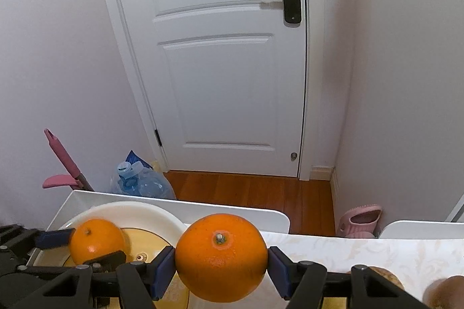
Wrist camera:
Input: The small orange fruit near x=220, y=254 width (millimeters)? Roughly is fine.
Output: 49
